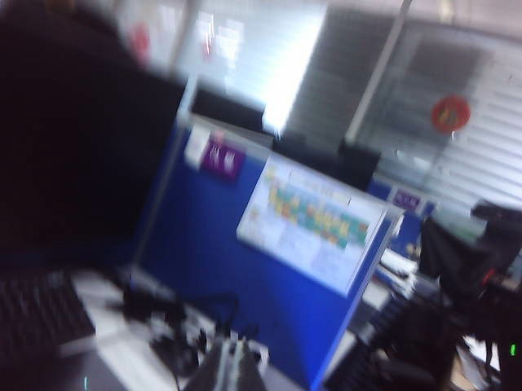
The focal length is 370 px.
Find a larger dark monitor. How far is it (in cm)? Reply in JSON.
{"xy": [87, 120], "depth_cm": 57.4}
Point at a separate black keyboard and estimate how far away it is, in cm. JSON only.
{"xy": [44, 317], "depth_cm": 61.5}
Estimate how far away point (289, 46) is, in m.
2.625
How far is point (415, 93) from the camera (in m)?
2.324
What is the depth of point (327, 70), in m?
2.553
